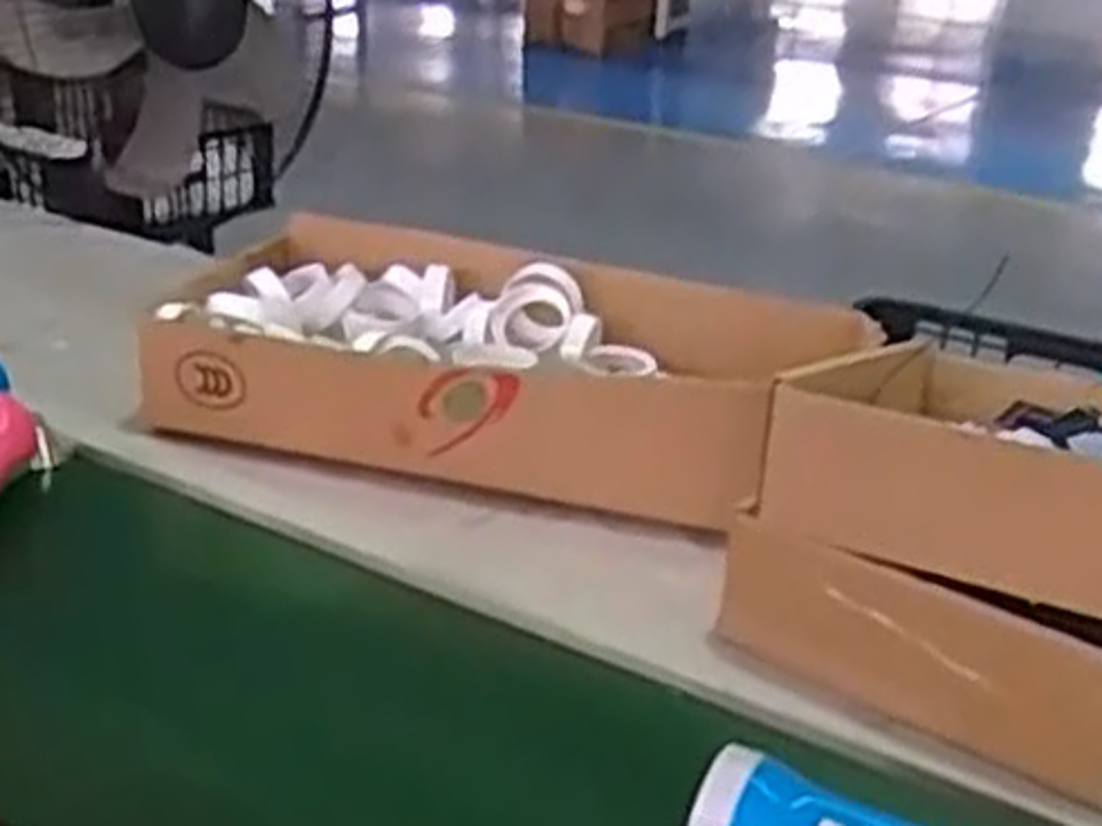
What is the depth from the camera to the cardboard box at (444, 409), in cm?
96.8
